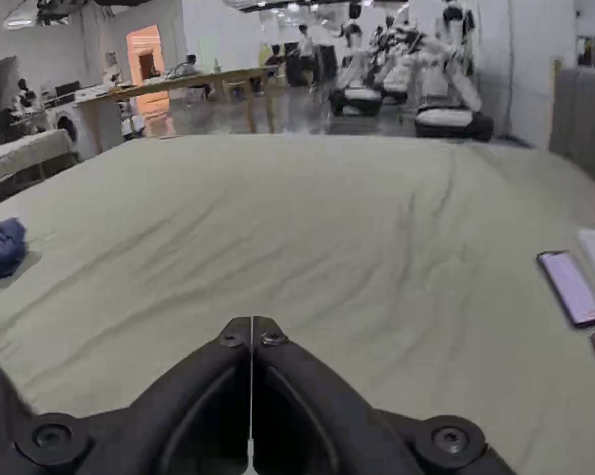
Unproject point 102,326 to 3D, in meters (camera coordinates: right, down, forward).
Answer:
(-0.245, 0.125, 0.307)

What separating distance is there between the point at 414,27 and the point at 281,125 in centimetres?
215.2

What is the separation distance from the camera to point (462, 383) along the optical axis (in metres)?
0.253

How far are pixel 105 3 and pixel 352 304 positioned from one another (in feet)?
26.537

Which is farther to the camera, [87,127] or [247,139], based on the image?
[87,127]

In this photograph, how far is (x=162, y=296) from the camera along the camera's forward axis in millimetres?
362

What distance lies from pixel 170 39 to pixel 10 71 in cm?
409.9

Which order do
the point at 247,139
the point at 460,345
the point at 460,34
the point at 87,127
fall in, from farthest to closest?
1. the point at 87,127
2. the point at 460,34
3. the point at 247,139
4. the point at 460,345

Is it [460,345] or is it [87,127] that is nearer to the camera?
[460,345]

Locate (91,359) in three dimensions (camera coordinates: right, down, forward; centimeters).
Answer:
(-23.2, 15.5, 26.4)

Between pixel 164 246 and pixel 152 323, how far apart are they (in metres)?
0.178

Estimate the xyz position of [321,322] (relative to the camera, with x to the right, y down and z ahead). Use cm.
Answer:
(3.0, 10.1, 33.6)

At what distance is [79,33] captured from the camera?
15.588ft

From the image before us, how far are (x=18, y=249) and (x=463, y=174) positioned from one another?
1.055 meters

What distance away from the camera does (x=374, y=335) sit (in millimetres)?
317

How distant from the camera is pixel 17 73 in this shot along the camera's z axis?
3559 millimetres

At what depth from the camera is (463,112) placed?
2080mm

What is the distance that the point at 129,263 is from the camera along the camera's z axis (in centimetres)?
42.3

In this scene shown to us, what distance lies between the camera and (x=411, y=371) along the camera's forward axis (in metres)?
0.274

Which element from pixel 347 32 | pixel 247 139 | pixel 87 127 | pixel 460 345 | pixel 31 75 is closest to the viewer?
pixel 460 345

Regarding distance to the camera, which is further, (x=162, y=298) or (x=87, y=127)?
(x=87, y=127)

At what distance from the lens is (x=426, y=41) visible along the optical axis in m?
1.771

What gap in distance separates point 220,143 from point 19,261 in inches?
33.77
